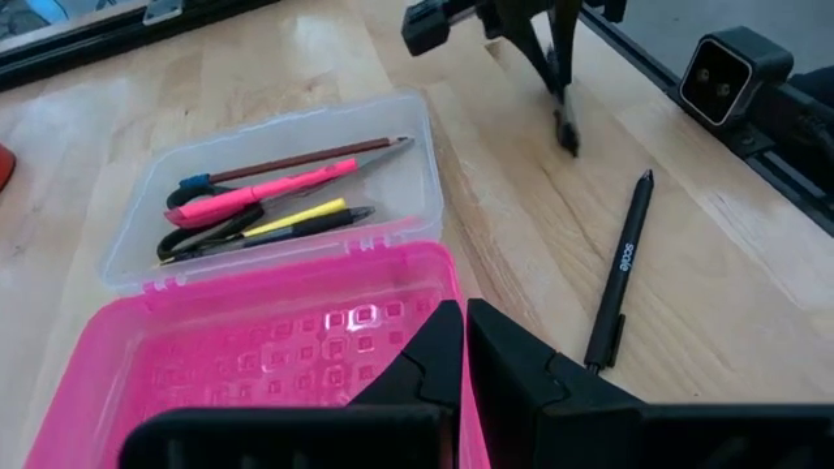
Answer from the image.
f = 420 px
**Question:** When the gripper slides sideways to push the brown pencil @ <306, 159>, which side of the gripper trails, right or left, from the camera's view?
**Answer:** right

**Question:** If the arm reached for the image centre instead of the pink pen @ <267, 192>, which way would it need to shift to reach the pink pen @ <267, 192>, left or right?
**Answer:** left

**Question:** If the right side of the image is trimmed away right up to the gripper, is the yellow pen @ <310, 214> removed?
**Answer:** no

